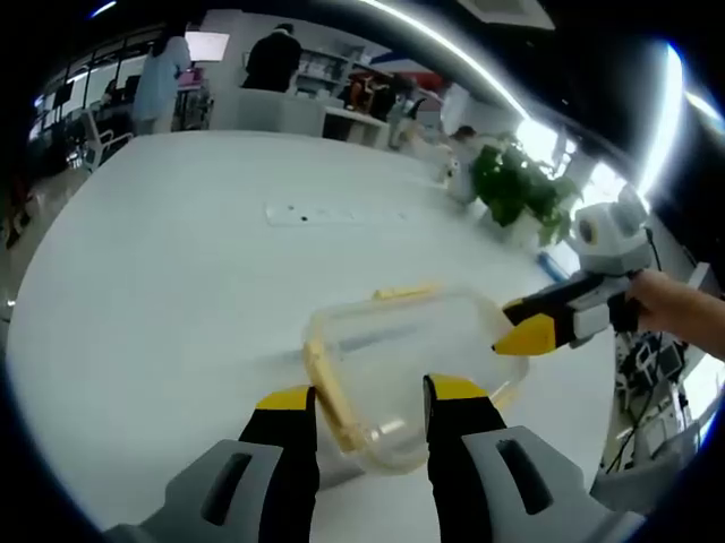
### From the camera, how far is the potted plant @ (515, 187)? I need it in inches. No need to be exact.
20 inches

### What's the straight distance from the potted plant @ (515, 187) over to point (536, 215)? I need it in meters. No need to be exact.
0.10 meters

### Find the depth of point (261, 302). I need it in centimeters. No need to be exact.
21 centimeters

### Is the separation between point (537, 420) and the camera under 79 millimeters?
No

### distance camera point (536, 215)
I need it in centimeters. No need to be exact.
52 centimeters

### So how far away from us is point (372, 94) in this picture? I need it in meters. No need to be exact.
3.31 meters

